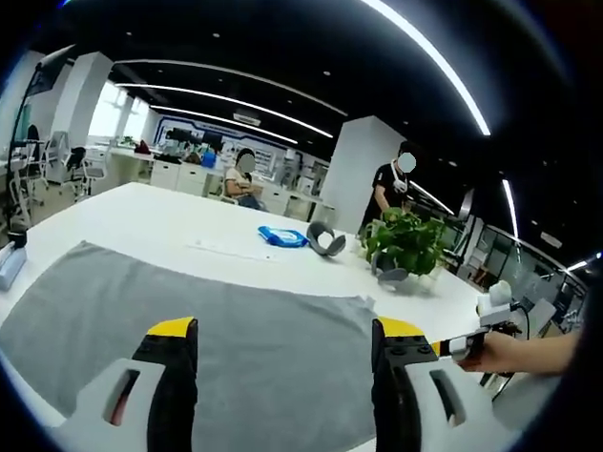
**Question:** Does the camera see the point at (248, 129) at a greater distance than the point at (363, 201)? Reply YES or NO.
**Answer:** YES.

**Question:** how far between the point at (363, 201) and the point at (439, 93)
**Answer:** 2.11 m.

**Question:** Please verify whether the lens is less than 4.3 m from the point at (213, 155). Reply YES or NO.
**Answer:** YES.

